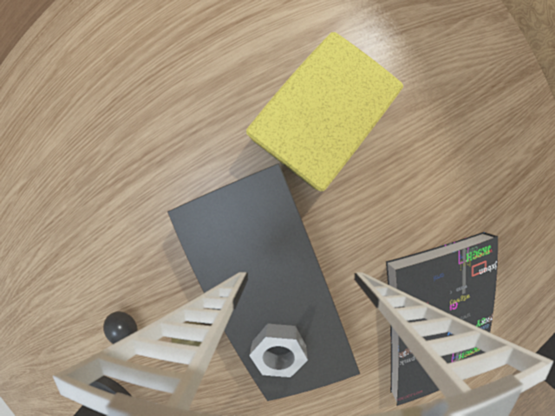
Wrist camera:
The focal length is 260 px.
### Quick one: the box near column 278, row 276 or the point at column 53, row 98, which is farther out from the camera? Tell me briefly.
Probably the point at column 53, row 98.

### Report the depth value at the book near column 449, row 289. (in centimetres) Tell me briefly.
I'd estimate 20.8 cm.

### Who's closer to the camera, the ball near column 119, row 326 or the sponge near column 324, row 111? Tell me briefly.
The sponge is the nearer one.

